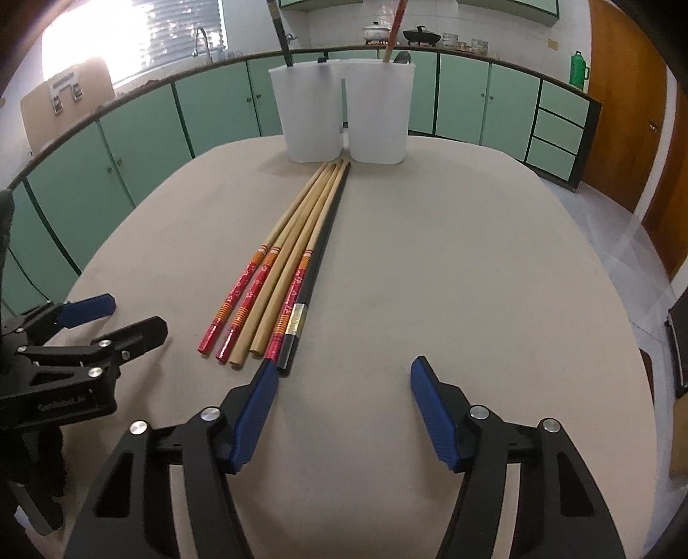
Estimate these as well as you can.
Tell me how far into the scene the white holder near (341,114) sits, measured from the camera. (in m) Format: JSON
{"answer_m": 0.240}
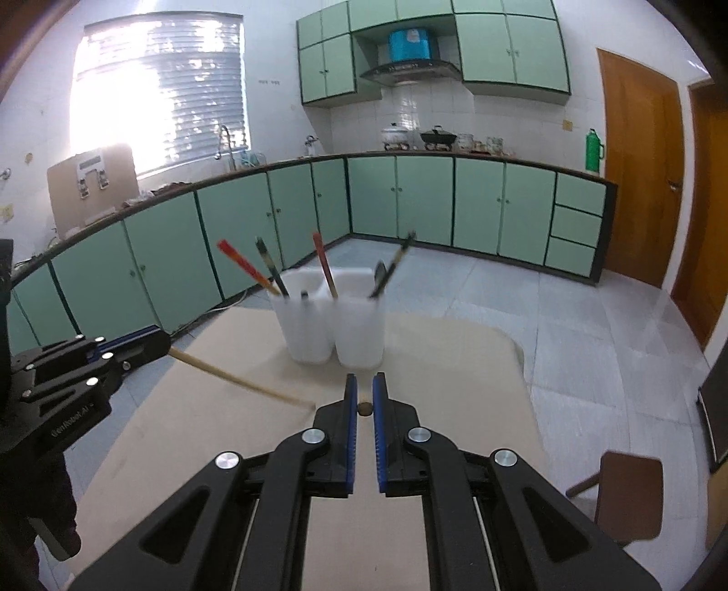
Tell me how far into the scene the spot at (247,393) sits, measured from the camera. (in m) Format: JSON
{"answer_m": 0.353}
